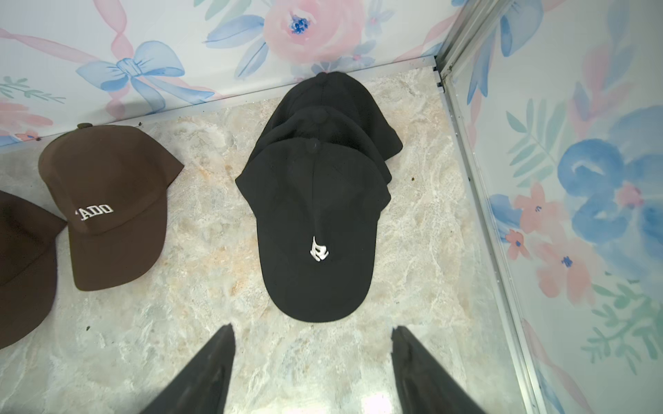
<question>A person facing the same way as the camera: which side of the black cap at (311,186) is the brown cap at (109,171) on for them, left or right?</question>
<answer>Left</answer>
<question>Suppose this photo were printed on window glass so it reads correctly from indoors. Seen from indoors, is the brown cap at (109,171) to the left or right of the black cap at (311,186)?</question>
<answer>Left</answer>
